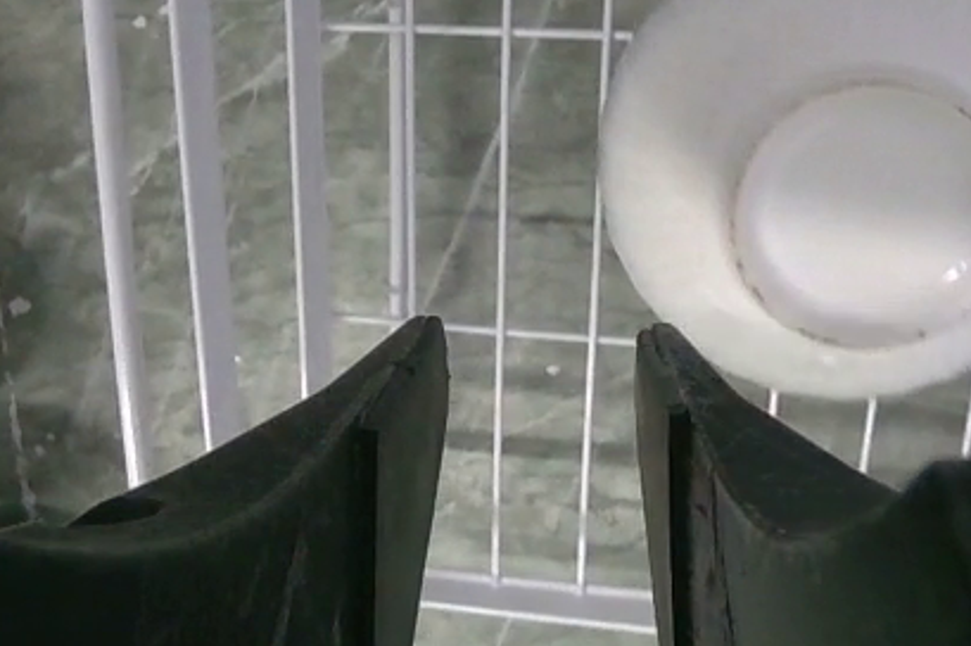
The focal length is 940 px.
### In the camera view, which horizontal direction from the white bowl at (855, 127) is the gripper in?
Left.

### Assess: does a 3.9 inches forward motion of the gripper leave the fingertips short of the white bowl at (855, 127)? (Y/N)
N.

